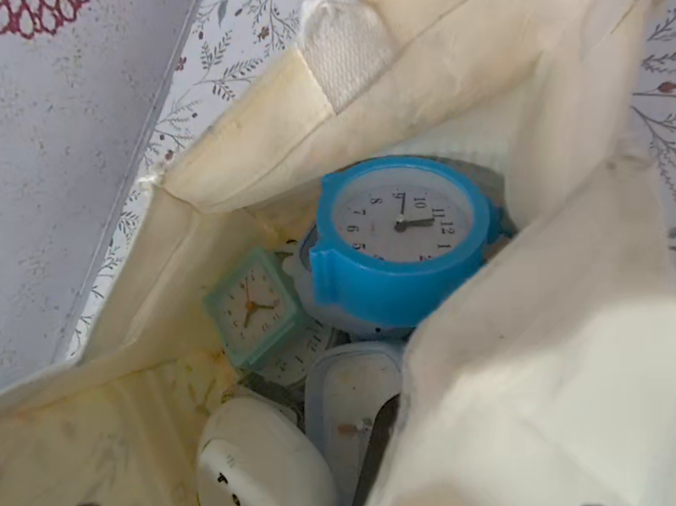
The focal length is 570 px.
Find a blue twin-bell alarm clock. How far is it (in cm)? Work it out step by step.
Location: (407, 221)
Edges: (387, 326), (420, 159)
Span in the image = sqrt((420 - 387)^2 + (326 - 159)^2) = 170 px
Real span ≈ 9.5 cm
Depth = focal length * real span / span in the image = 570 * 9.5 / 170 = 31.9 cm
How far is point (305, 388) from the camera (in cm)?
37.5
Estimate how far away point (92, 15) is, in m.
0.60
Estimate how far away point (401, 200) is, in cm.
34.0
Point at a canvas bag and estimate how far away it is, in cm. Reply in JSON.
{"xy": [480, 58], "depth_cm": 25.5}
